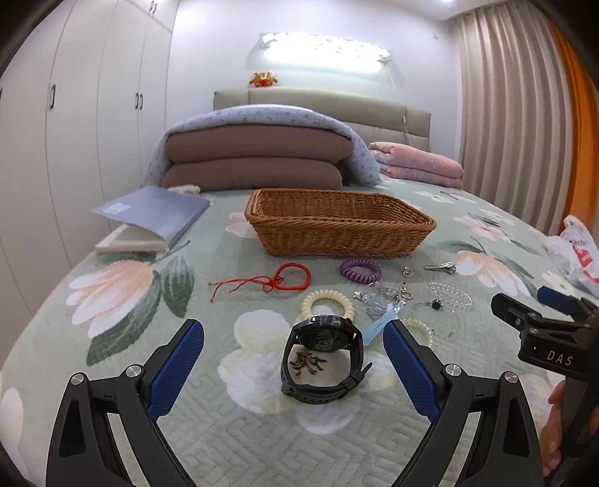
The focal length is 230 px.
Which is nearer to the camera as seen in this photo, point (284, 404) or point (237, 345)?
point (284, 404)

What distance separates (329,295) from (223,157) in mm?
624

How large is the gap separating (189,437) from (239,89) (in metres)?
2.00

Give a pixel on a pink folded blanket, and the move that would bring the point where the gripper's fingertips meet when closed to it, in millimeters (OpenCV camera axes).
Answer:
(419, 162), offset (772, -618, 1077)

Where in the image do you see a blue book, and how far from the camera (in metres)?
(153,213), 0.375 metres

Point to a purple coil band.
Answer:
[360, 269]

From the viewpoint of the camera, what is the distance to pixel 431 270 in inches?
12.23

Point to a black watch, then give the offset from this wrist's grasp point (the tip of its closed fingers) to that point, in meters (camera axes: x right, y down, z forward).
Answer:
(323, 357), offset (0.024, 0.050, 0.051)

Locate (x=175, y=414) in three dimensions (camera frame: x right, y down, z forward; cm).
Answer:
(-8.6, 11.3, 12.1)

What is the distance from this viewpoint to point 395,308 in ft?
0.74

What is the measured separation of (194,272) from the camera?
0.934 feet

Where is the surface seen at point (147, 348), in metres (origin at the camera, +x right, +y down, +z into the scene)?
(-0.138, 0.085, 0.171)

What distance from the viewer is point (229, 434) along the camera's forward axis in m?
0.12

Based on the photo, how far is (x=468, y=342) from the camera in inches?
7.09

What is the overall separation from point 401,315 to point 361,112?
1862mm

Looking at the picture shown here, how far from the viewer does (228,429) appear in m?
0.12

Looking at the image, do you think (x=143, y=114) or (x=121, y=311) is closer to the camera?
(x=121, y=311)

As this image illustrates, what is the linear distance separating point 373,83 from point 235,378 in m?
2.30

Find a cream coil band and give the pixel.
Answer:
(327, 305)

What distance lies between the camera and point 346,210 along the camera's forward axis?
0.45 meters

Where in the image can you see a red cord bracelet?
(288, 279)

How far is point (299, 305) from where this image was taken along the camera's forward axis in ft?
0.79

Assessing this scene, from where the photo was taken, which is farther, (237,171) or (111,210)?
(237,171)
